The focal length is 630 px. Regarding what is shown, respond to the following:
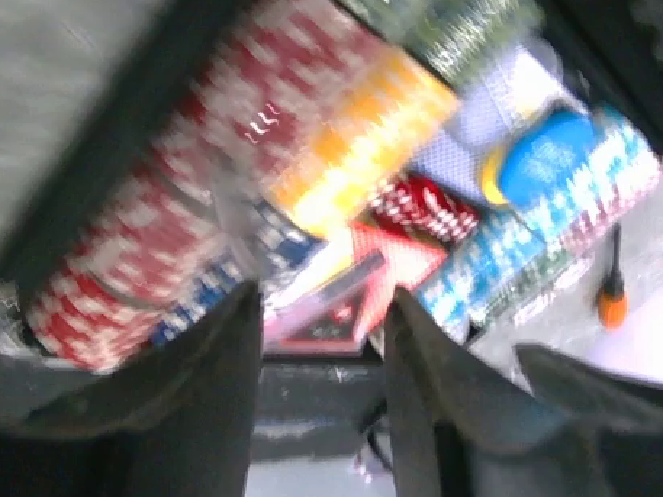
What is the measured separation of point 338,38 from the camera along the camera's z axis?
16.1 centimetres

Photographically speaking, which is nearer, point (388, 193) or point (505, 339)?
point (388, 193)

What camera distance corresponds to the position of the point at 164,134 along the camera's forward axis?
175mm

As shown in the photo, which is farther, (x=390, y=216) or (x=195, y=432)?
(x=390, y=216)

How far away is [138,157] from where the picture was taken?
0.181 m

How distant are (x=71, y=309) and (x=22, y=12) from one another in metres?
0.089

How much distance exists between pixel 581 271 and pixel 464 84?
1.229 ft

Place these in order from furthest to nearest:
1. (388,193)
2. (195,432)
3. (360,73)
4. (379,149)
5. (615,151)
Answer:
(615,151) > (388,193) > (379,149) > (360,73) > (195,432)

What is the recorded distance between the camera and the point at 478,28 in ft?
0.598

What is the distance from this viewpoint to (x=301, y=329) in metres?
0.285

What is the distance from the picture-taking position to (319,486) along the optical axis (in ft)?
2.053

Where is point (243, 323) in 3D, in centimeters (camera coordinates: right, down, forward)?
(-1.5, 1.3, 11.0)

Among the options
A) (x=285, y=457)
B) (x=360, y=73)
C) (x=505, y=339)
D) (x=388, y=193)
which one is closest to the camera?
(x=360, y=73)

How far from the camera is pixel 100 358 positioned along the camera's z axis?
0.215 meters

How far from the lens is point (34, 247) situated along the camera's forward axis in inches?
8.03

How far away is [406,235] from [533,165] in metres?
0.064

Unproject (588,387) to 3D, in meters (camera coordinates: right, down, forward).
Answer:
(0.115, 0.062, 0.280)

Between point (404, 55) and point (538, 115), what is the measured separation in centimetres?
9.6

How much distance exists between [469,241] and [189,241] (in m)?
0.175

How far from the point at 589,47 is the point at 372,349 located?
0.190m

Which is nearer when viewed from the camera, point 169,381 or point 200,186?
point 169,381

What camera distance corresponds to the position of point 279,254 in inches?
8.70

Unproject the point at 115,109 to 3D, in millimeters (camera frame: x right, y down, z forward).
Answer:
(-67, -43, 193)
